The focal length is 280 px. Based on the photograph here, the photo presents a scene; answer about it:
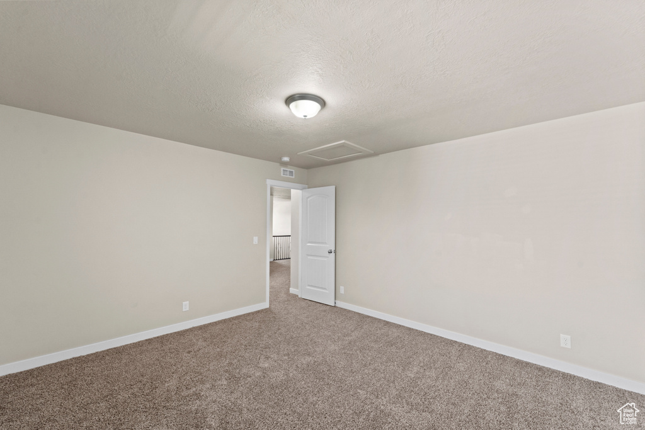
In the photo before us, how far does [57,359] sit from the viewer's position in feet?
9.24

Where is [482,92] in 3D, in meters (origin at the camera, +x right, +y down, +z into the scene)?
(1.30, -0.99, 2.28)

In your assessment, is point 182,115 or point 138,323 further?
point 138,323

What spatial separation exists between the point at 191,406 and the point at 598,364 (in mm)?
3563

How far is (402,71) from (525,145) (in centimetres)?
194

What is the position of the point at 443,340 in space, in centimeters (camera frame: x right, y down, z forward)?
(149, 155, 347)

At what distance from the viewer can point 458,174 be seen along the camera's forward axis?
11.5ft

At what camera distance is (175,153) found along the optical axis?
373 centimetres

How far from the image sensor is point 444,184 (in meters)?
3.64

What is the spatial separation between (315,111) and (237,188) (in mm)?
2393

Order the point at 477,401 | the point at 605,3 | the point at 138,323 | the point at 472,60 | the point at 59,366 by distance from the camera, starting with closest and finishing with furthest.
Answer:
the point at 605,3
the point at 472,60
the point at 477,401
the point at 59,366
the point at 138,323

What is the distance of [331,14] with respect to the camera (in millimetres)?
1455

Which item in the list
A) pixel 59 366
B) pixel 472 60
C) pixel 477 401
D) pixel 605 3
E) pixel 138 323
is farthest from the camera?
pixel 138 323

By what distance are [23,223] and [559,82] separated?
4.79 meters

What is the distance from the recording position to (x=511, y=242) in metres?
3.09

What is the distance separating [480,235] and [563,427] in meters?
1.85

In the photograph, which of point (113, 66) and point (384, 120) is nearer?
point (113, 66)

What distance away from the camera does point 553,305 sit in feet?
9.25

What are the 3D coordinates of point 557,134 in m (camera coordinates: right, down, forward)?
(2.36, -0.81, 2.82)

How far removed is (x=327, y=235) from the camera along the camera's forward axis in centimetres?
494

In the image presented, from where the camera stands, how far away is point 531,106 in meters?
2.51

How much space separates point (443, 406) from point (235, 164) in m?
3.89

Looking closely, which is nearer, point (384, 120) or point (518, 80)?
point (518, 80)
